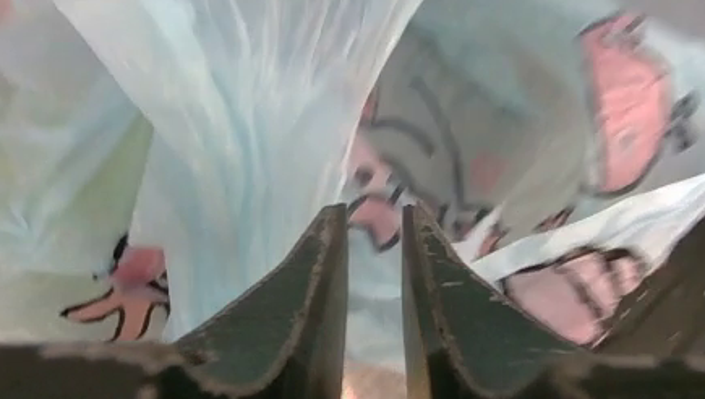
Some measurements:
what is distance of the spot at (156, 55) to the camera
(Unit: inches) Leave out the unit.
5.9

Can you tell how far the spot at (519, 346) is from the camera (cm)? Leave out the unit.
7.9

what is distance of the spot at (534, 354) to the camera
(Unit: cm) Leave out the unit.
7.7

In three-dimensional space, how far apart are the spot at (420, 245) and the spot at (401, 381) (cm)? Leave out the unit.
23.4

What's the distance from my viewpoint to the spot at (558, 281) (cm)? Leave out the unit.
18.8

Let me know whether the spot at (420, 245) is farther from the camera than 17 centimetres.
No.

